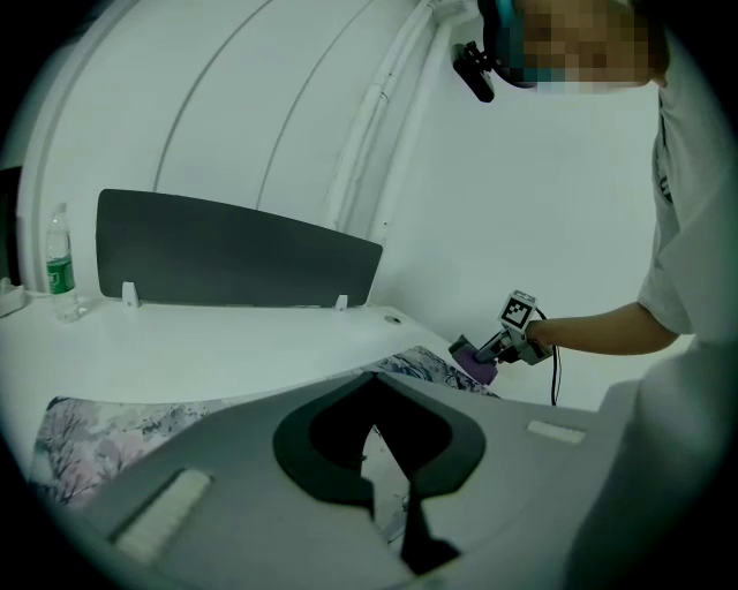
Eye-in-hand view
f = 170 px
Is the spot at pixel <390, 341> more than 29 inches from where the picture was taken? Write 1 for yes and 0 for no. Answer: 0
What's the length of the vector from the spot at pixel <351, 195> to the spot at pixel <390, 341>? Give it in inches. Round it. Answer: Somewhere around 19 inches.
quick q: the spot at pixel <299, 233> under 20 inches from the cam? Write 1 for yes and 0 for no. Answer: 1
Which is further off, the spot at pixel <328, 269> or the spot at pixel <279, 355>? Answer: I'd go with the spot at pixel <328, 269>.
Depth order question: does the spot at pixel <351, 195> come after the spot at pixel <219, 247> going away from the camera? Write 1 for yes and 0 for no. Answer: 1
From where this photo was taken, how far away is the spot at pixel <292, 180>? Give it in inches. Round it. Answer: The camera is 18 inches from the spot at pixel <292, 180>.
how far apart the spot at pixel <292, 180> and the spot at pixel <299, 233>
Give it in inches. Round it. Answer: Looks like 8 inches.
